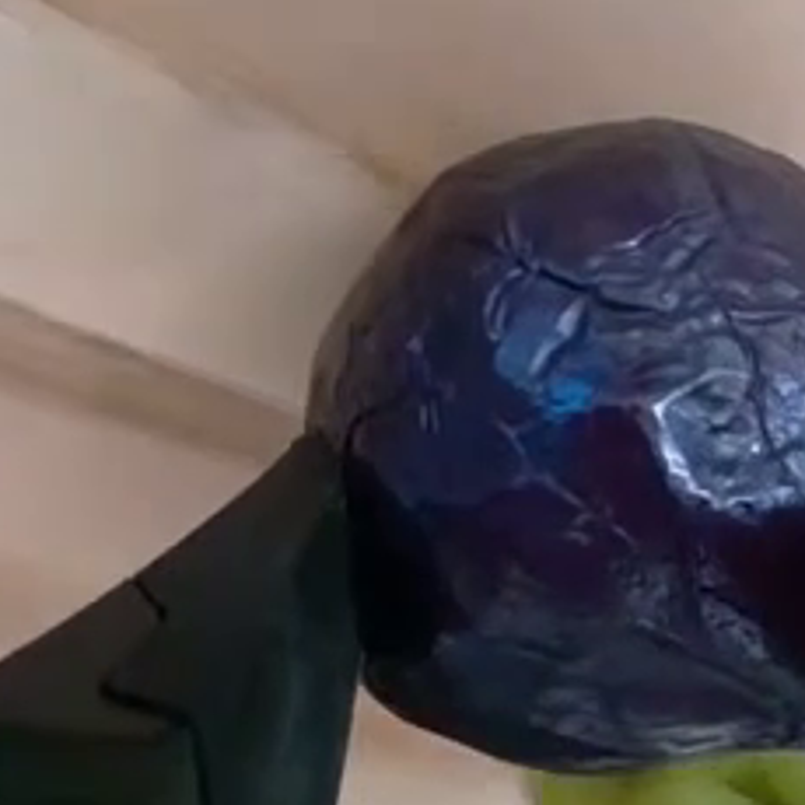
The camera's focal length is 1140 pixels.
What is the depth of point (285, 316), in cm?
14.4
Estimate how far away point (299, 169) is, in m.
0.132
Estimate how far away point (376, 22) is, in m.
0.122
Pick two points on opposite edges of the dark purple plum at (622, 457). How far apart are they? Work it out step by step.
Actual size ≈ 5.2 cm
Endpoints: (587, 129), (655, 762)
Apparent size = √((655 - 587)² + (762 - 129)²) = 637 px
